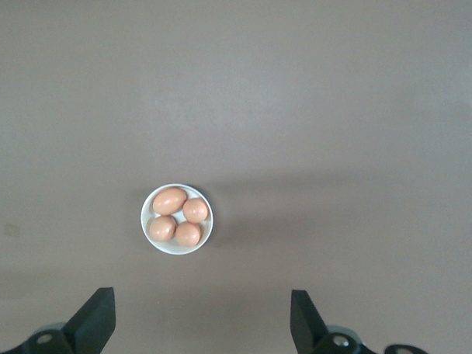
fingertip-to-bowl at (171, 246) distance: 0.356 m
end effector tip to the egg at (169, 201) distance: 0.344 m
